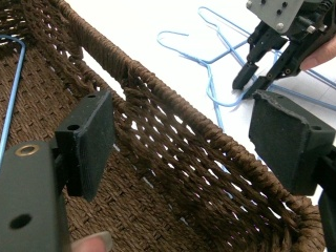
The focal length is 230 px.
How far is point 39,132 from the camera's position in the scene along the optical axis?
241mm

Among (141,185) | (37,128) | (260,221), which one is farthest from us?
(37,128)

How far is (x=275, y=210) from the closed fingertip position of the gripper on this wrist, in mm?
73

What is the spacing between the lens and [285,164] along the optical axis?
8.8 centimetres

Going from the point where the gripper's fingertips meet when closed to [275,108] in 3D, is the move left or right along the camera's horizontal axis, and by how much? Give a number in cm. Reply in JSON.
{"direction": "right", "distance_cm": 4.0}

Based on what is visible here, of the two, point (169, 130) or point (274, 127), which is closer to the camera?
point (274, 127)

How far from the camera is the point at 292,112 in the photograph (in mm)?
86

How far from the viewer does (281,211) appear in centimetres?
11.6

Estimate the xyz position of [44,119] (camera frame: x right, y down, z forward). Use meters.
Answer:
(-0.137, -0.006, 0.252)

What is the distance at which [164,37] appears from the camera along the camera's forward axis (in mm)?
387

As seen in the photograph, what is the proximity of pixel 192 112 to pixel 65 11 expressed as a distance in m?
0.153

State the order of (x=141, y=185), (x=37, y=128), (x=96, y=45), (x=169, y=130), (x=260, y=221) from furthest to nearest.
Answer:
(x=37, y=128), (x=141, y=185), (x=96, y=45), (x=169, y=130), (x=260, y=221)

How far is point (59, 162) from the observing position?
0.075 metres

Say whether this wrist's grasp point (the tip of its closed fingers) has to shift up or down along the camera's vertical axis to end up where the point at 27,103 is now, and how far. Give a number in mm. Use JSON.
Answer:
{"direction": "up", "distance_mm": 22}

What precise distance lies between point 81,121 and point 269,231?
11.7 cm

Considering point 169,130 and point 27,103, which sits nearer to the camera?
point 169,130

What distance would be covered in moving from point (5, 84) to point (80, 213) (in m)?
0.189

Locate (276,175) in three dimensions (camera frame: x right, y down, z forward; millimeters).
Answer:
(45, 21, 94)

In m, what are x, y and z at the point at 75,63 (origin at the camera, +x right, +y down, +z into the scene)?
(-0.096, -0.065, 0.235)

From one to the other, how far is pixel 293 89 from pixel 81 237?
346 mm

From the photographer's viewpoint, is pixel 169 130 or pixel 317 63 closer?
pixel 169 130

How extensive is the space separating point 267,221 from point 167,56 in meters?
0.288

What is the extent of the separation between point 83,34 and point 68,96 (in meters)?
0.104

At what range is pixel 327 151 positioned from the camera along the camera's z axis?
3.07 inches

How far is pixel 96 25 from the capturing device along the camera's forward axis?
38.0 cm

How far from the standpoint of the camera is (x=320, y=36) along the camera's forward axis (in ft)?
0.781

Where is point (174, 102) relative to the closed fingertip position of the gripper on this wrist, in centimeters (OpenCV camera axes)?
(0.0, -1.0, 3.7)
